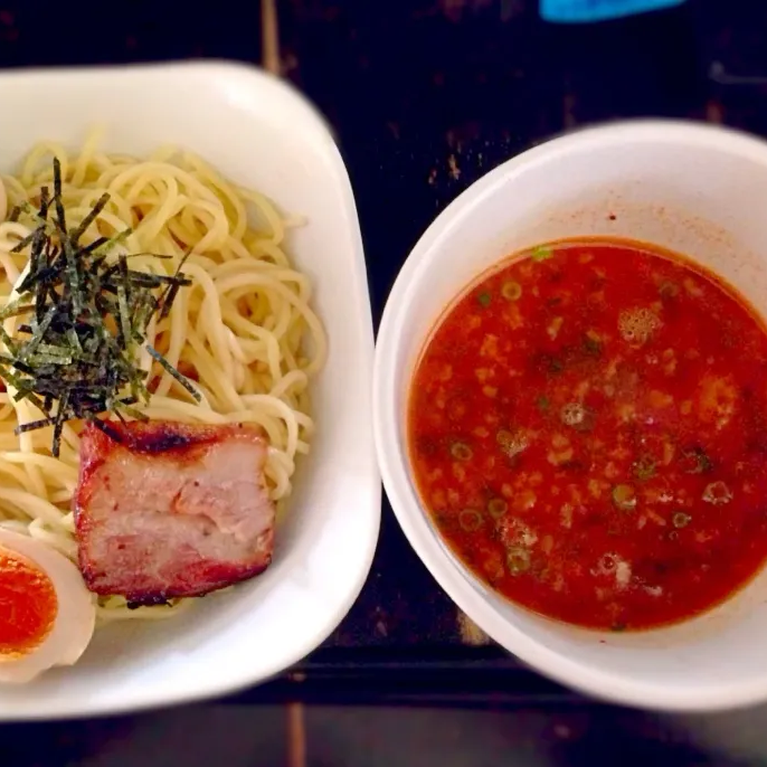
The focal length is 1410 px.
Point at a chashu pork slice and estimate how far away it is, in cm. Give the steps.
Pixel: (171, 509)
Edge pixels: (77, 522), (267, 495)
Apparent span = sqrt((267 - 77)**2 + (522 - 495)**2) = 192 px
Physical span ~ 4.7 cm
Depth = focal length * physical span / apparent span = 1410 * 4.7 / 192 = 34.5 cm
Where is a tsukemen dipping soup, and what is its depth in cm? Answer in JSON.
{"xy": [606, 434], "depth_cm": 33.9}
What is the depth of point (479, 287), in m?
0.345
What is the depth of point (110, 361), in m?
0.343
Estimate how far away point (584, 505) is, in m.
0.337
